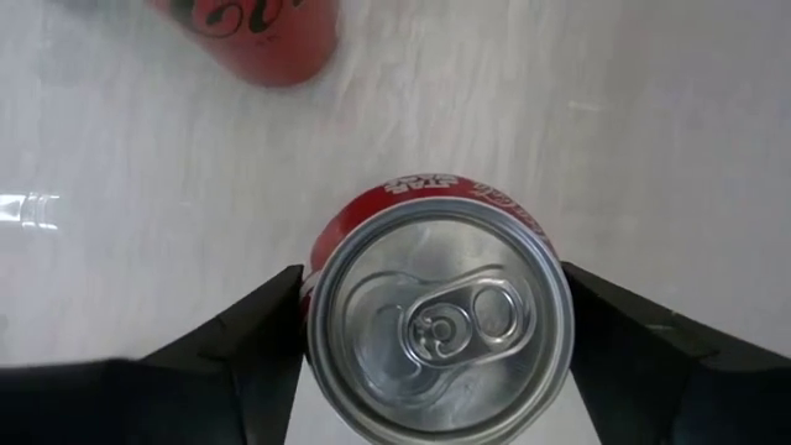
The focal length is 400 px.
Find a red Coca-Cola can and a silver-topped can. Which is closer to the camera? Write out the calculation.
Red Coca-Cola can: pixel (270, 37), depth ≈ 14.1 cm
Silver-topped can: pixel (440, 317), depth ≈ 8.3 cm
Compare the depths: 8.3 < 14.1
Closer: silver-topped can
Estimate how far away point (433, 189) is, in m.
0.09
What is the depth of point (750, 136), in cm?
20.8
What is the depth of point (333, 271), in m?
0.08
